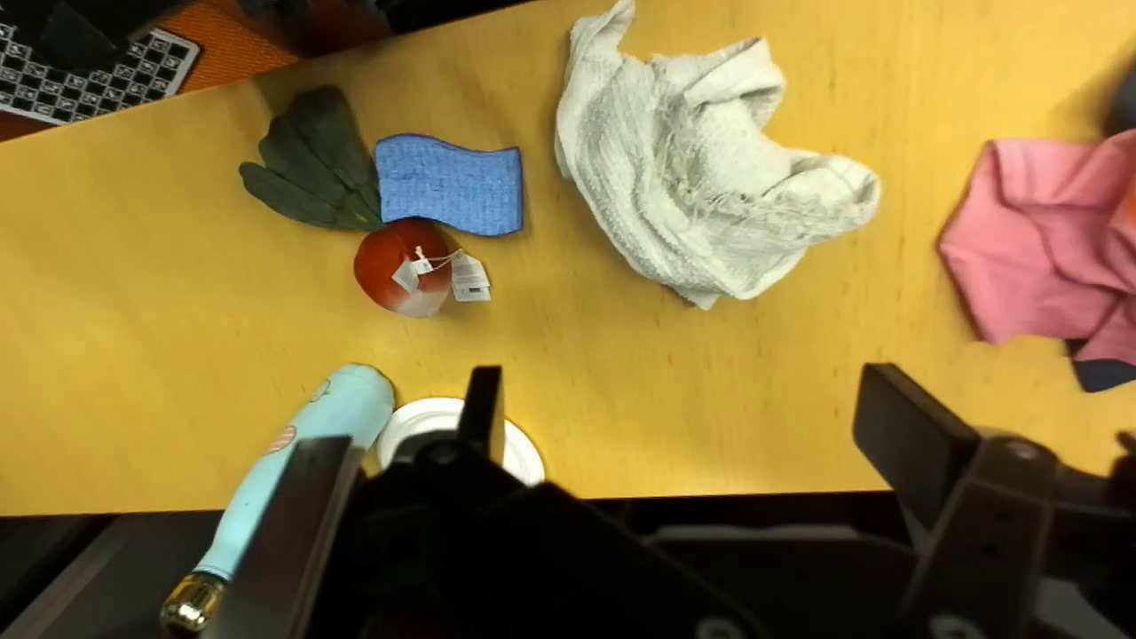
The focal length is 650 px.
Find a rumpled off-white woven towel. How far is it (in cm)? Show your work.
Pixel: (701, 178)
Endpoints: (598, 224), (781, 73)
Span in the image = sqrt((781 - 598)^2 + (224 - 73)^2) = 237 px
True span: about 14.9 cm
Distance = focal length * true span / span in the image = 650 * 14.9 / 237 = 40.9 cm
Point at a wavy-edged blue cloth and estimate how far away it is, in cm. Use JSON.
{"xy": [451, 185], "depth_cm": 50.1}
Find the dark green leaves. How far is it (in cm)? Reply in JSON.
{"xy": [315, 165], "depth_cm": 51.4}
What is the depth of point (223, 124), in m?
0.54
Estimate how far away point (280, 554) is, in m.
0.09
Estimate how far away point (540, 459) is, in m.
0.65
